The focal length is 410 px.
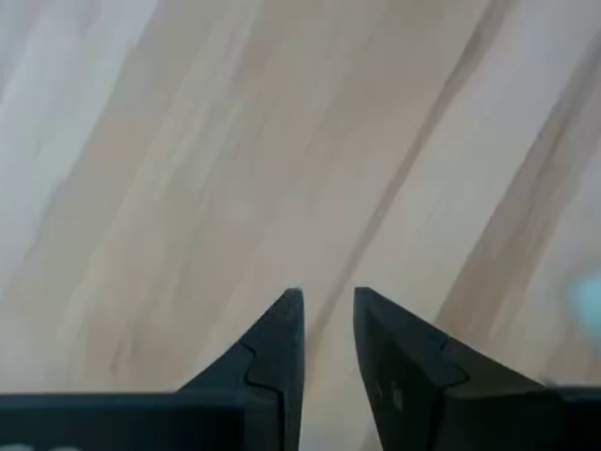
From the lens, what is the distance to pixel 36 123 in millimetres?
274

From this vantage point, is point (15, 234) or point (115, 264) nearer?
point (115, 264)

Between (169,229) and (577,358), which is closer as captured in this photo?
(577,358)

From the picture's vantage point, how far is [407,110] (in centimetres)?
20.0

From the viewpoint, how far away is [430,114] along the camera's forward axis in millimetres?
197

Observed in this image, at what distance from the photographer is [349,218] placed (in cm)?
20.3

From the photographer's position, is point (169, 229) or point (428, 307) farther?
point (169, 229)

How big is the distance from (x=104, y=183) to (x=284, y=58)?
0.443 ft

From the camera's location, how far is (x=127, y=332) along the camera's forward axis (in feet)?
0.77

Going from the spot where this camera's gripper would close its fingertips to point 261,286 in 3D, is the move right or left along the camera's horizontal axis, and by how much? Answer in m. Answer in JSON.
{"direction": "left", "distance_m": 0.028}

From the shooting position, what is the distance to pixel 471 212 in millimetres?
186

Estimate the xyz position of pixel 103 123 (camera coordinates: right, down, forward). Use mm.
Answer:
(-127, -66, 257)

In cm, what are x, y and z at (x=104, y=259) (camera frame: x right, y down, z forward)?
(-12.1, 2.1, 24.5)

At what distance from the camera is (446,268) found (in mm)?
187

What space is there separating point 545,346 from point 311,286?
0.345 feet

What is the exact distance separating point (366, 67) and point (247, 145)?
0.07m

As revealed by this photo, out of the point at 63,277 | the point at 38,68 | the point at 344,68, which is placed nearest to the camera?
the point at 344,68

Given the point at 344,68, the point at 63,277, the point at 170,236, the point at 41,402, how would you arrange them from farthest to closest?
1. the point at 63,277
2. the point at 170,236
3. the point at 344,68
4. the point at 41,402

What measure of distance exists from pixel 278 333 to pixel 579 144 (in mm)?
168

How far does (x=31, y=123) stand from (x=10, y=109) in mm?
26

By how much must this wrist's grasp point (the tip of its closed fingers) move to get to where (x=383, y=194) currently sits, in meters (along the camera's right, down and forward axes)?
(0.034, -0.035, 0.090)

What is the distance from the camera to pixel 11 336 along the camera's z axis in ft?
0.86

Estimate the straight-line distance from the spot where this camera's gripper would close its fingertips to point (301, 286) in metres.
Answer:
0.10

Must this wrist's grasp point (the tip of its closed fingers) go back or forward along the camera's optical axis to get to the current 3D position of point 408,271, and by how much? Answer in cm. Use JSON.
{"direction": "forward", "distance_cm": 8.2}

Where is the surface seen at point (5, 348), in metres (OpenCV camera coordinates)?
(-0.198, 0.083, 0.261)

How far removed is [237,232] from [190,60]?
4.30 inches

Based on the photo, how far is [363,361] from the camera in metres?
0.10
